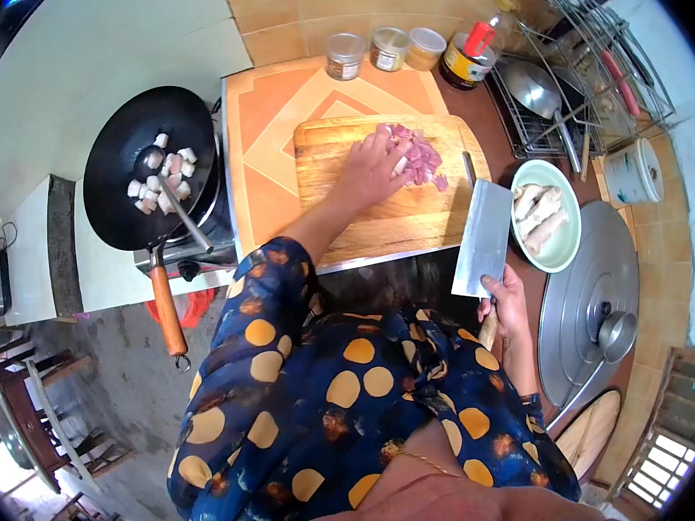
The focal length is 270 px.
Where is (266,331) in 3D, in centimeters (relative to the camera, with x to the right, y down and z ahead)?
(-7.5, 6.6, 23.5)

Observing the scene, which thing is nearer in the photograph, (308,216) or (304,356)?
(304,356)

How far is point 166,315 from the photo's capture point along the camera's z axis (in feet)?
1.099

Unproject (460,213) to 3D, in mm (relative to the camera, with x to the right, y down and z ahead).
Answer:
(224, -91, 490)

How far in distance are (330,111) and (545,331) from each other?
73.2 cm

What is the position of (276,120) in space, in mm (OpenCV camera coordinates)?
(-143, -288, 482)

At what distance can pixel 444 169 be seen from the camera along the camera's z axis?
48.8 centimetres

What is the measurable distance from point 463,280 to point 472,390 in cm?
20.7

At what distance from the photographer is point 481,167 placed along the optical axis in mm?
493

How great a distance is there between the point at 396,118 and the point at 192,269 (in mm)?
543

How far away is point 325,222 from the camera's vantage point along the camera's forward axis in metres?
0.351

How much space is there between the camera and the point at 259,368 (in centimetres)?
20.4

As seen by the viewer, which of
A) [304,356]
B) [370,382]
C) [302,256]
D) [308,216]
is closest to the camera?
[370,382]

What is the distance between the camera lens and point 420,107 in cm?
63.9

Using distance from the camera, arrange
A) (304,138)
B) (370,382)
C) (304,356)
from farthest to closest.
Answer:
(304,138), (304,356), (370,382)

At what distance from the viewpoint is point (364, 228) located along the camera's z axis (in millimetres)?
481

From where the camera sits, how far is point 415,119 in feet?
1.587

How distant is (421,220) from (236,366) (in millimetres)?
403

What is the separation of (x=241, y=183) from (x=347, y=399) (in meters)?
0.442

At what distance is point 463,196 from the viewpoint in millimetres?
491

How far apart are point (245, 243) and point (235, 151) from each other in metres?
0.196

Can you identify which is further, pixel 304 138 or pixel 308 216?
pixel 304 138
